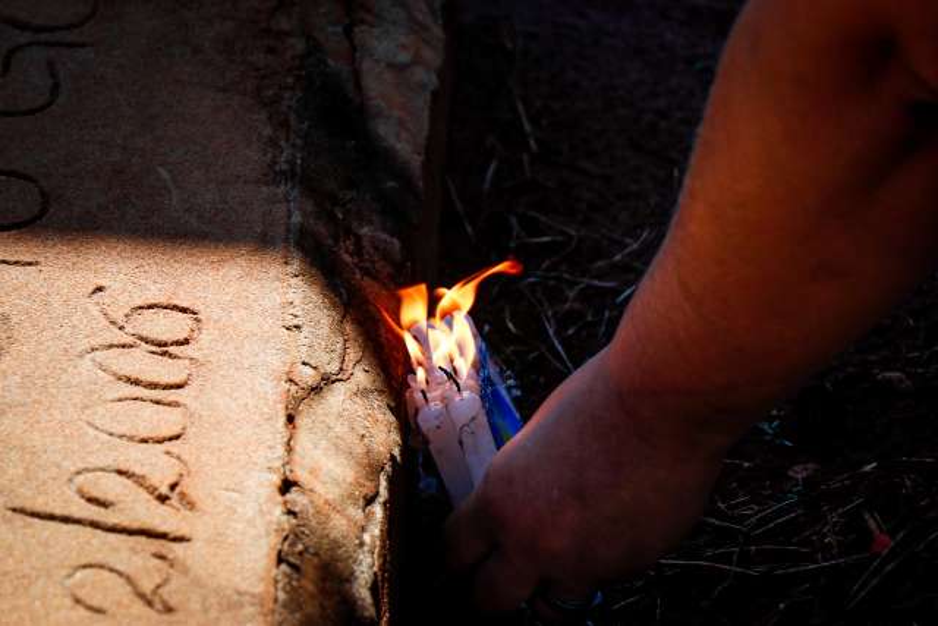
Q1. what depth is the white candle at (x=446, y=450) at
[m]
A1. The photo places the white candle at (x=446, y=450) at a depth of 0.663 metres.

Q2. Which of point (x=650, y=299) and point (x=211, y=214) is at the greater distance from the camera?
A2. Of point (x=650, y=299) and point (x=211, y=214), the camera is farther from point (x=211, y=214).

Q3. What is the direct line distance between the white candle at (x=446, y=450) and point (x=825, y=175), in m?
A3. Measured point to point, the white candle at (x=446, y=450) and point (x=825, y=175) are 0.222 metres apart.

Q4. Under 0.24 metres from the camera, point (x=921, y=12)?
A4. No.

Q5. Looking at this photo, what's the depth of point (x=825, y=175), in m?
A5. The distance between the lens and point (x=825, y=175) is 0.504 metres.

